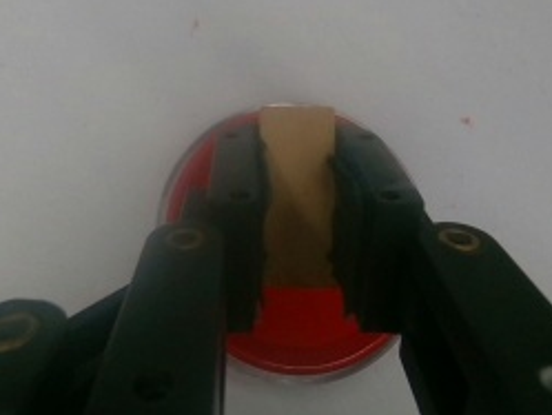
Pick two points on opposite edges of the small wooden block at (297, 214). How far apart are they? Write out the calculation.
Physical size: about 3.5 cm
Opposite edges: (296, 107), (299, 284)
Apparent size = sqrt((299 - 296)^2 + (284 - 107)^2) = 177 px
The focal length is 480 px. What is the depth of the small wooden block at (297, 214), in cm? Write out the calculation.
Distance from the camera = focal length * physical size / apparent size = 480 * 3.5 / 177 = 9.5 cm
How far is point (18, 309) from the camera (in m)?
0.063
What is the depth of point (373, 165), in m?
0.088
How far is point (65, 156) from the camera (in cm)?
14.8
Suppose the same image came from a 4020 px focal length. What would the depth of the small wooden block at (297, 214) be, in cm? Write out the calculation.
Distance from the camera = focal length * physical size / apparent size = 4020 * 3.5 / 177 = 79.5 cm
